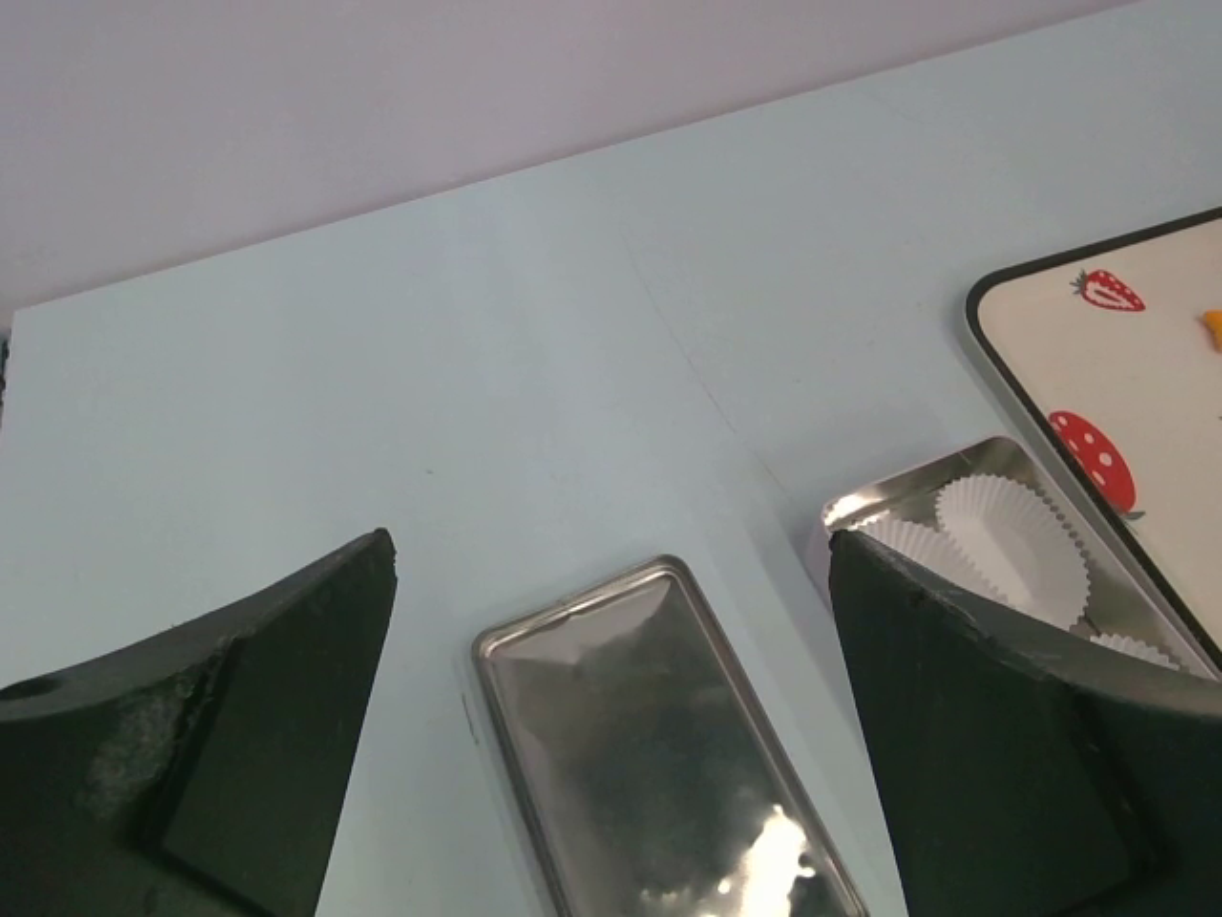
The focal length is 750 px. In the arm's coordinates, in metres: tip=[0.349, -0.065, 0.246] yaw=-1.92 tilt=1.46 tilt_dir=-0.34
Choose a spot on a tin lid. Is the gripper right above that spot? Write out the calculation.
Tin lid: pixel (1093, 333)
Where the gripper would land: (651, 777)
Offset right in the picture ≈ 0.282 m
Offset up in the picture ≈ 0.249 m
Picture right, in the arm's axes = (cos(yaw), sin(yaw)) = (cos(-1.92), sin(-1.92)) = (-0.342, -0.940)
Picture up, in the arm's axes = (-sin(yaw), cos(yaw)) = (0.940, -0.342)
Move = offset right · picture right + offset up · picture up = 0.282 · (-0.342, -0.940) + 0.249 · (0.940, -0.342) = (0.138, -0.350) m
New position = tip + move = (0.349, -0.065) + (0.138, -0.350) = (0.487, -0.415) m
Length of the move = √(0.138² + (-0.350)²) = 0.376 m
Lined up (within 0.02 m)? 0.376 ≥ 0.02, so no
